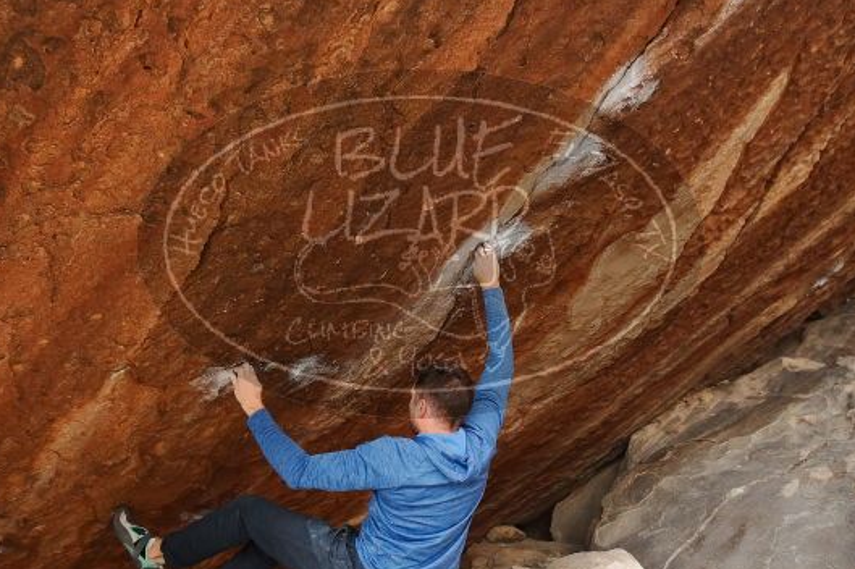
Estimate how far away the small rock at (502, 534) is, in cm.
539.5
